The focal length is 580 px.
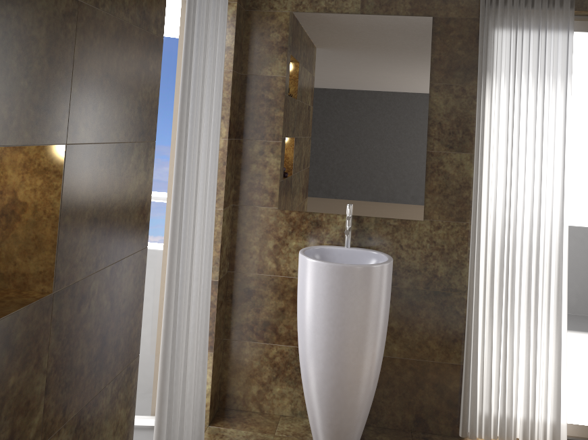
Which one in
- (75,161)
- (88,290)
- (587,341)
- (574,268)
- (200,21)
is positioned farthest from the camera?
(574,268)

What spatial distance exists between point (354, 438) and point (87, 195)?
195 cm

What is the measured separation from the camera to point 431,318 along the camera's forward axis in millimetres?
3170

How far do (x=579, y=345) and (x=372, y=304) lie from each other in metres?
2.76

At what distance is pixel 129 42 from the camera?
1.68 m

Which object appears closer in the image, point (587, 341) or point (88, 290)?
point (88, 290)

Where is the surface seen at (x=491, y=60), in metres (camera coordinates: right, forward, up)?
(1.02, 2.91, 0.81)

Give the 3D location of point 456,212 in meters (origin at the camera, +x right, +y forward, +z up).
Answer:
(0.84, 3.08, 0.04)

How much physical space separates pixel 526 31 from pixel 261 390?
2.34m

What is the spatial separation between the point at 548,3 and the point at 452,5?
0.49 metres

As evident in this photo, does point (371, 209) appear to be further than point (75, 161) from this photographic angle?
Yes

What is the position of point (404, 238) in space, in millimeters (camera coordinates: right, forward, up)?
(574, 3131, -88)

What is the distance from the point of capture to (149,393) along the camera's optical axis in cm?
316

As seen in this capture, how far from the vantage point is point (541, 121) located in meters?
2.92

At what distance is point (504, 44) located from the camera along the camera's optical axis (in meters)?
2.90

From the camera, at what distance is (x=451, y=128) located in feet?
9.89

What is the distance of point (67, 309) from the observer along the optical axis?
1.56m

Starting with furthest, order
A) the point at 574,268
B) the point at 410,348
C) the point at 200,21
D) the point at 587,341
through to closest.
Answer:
the point at 574,268
the point at 587,341
the point at 410,348
the point at 200,21

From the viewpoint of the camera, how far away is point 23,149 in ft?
4.71

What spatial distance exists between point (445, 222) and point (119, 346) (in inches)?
70.8

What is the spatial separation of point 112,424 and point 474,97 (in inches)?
86.3

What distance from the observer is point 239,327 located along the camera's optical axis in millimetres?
3318
